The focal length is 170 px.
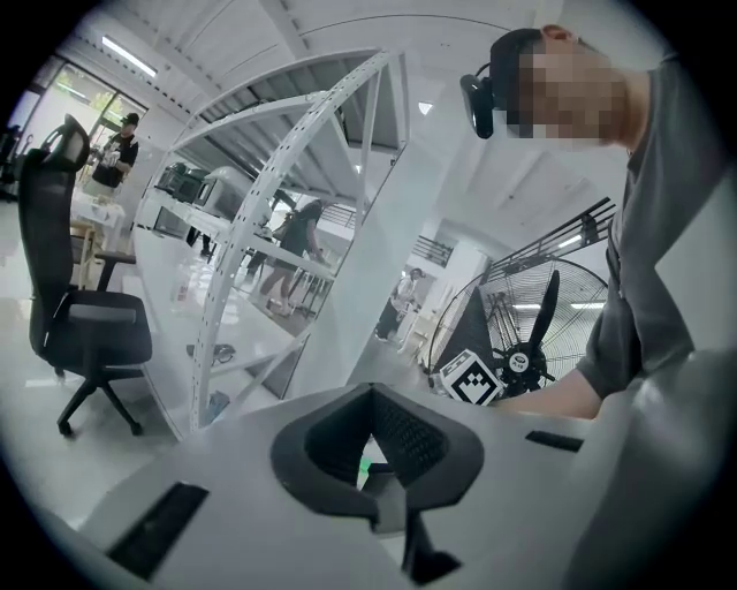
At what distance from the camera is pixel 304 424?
5.8 cm

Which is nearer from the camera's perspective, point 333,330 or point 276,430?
point 276,430

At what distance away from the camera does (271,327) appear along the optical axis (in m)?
0.90

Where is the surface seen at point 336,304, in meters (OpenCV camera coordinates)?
(-0.130, 0.043, 0.725)

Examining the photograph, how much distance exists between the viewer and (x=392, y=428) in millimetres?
82

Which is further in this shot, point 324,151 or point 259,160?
point 259,160

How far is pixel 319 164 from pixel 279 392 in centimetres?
130.5

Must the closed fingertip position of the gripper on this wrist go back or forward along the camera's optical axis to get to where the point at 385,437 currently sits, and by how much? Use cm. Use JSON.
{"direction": "back", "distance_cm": 2.4}

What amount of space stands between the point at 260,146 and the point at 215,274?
797mm

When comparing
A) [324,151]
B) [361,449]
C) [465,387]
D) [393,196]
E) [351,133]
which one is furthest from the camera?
[351,133]

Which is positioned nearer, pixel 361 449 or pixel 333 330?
pixel 361 449

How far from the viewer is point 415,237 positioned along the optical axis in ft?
2.24

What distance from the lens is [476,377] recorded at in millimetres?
202

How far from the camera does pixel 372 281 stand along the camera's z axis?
0.70 m

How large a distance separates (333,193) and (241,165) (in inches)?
30.21

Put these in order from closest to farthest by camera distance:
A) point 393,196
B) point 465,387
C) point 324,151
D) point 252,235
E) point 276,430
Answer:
point 276,430
point 465,387
point 252,235
point 324,151
point 393,196

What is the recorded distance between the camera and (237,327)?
699 mm

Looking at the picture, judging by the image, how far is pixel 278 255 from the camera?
1.472ft

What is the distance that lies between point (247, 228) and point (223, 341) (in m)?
0.51

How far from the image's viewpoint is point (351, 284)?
2.355 feet

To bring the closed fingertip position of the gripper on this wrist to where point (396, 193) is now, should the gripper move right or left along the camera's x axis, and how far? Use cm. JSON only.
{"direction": "right", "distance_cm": 12.1}

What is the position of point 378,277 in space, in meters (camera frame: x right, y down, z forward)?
(0.044, -0.072, 0.701)

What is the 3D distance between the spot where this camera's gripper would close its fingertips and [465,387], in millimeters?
168

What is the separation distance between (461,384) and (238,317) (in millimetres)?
997

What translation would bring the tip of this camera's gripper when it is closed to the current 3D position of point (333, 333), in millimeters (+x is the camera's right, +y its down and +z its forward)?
(-154, 113, 613)

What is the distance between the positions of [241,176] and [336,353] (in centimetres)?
95.4

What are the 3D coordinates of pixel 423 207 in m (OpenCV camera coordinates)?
(0.238, -0.372, 0.680)
